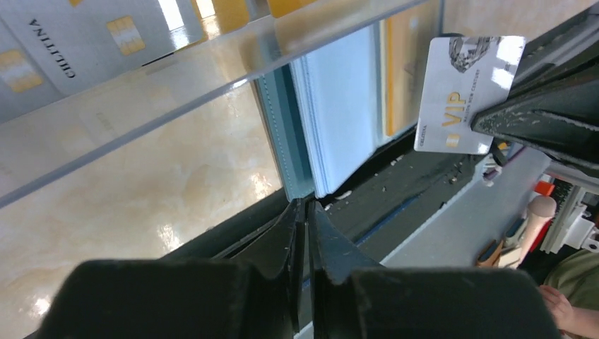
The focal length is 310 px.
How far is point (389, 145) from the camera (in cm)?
26.8
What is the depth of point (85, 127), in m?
0.120
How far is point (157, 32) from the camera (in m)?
0.114
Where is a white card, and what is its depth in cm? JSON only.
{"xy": [472, 63], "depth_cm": 19.3}
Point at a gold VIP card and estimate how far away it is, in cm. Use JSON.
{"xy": [90, 39], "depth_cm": 10.2}
